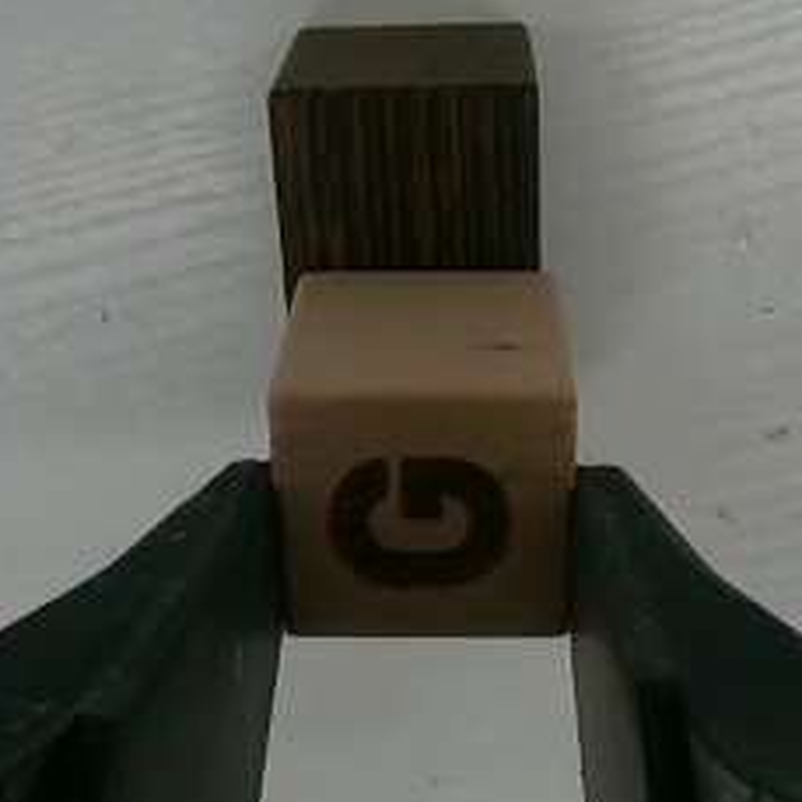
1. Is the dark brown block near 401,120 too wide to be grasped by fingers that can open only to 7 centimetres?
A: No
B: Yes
A: No
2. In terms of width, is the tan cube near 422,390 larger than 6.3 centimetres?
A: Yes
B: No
B: No
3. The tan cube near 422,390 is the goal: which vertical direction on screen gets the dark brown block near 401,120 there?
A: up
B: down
B: down
